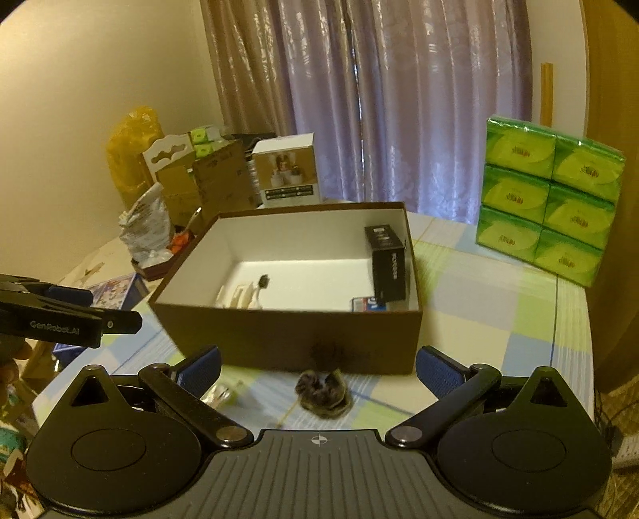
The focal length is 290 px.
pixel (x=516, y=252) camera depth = 48 centimetres.
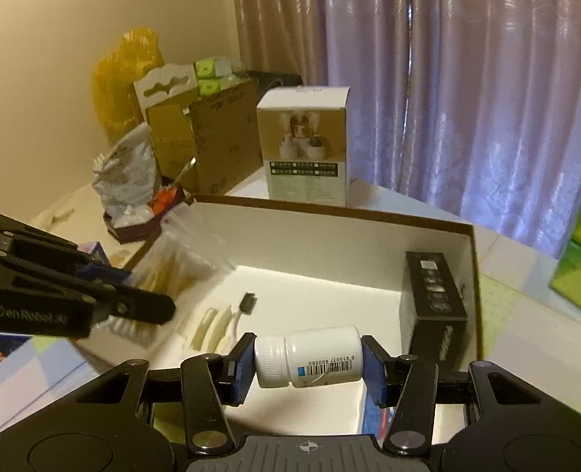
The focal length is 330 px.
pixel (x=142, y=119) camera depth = 130 centimetres.
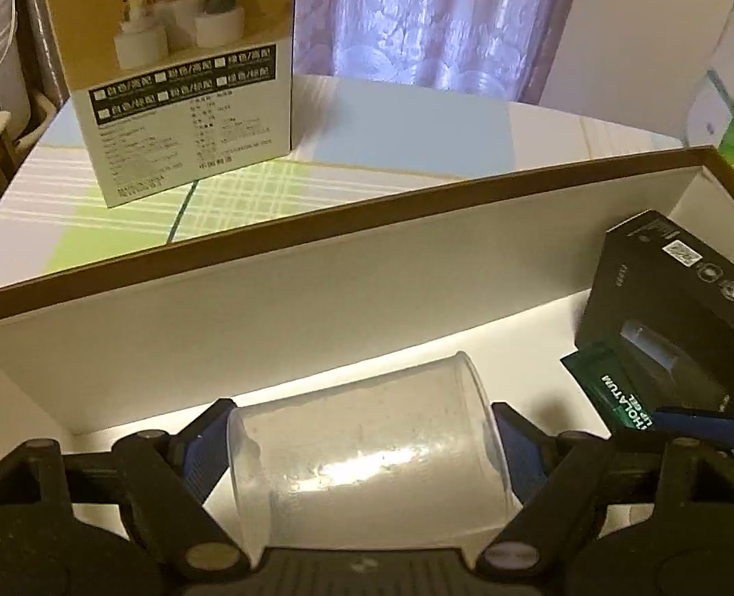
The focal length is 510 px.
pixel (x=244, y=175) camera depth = 33 centimetres.
